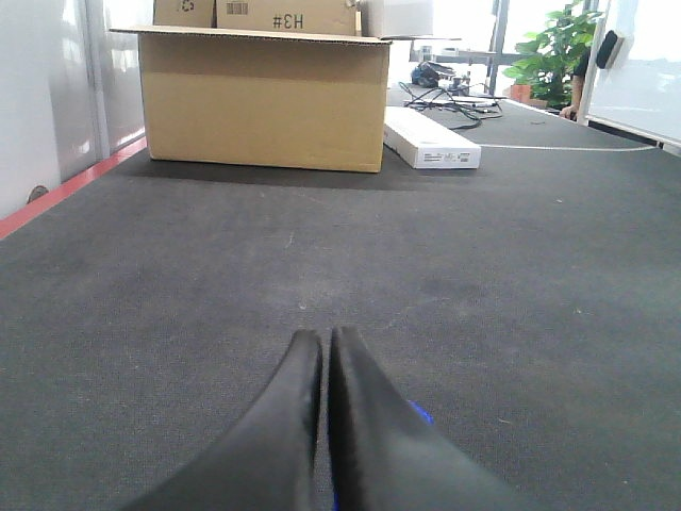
<question>How far away from the viewer does point column 448, row 322 sit?</question>
<answer>491 millimeters</answer>
<question>the camera and point column 103, row 81 more than 500 millimeters apart?</question>
<answer>Yes</answer>
<question>How far is point column 18, row 25 from where the picture was taken?</question>
<answer>774 millimeters</answer>
<question>How far is point column 103, row 81 located from point column 329, row 133?</question>
<answer>488 millimeters</answer>
<question>Straight-line distance, point column 93, row 177 to point column 18, row 25?</question>
<answer>260 millimeters</answer>
<question>Say which is more distant from the camera: point column 504, row 114 or point column 329, row 133.</question>
<answer>Point column 504, row 114</answer>
<question>Let me know the depth of point column 356, row 129.</question>
<answer>977 millimeters</answer>
<question>Could you estimate how far point column 93, row 177 is from the camera?</question>
<answer>926 millimeters</answer>
